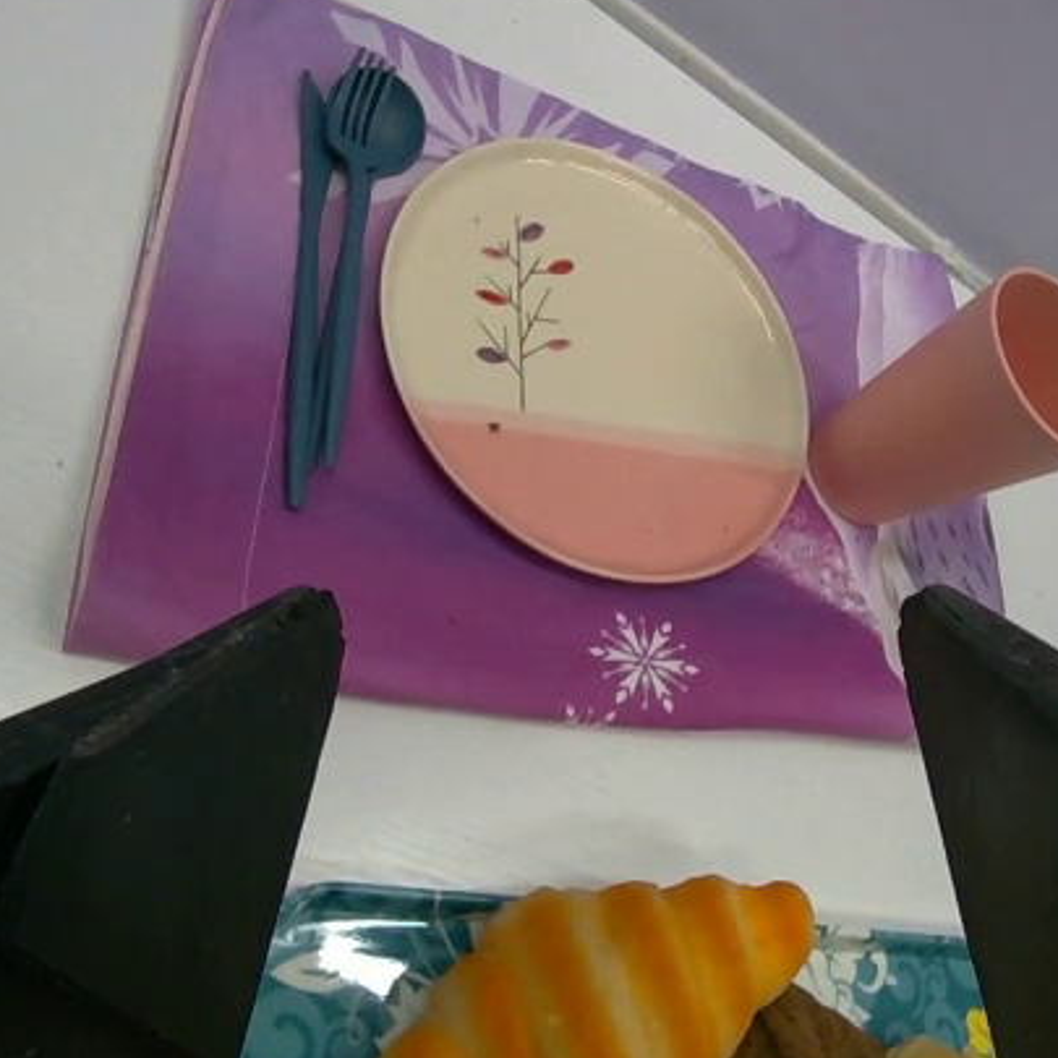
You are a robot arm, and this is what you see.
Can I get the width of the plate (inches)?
8 inches

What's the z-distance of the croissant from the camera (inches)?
11 inches

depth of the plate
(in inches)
17 inches

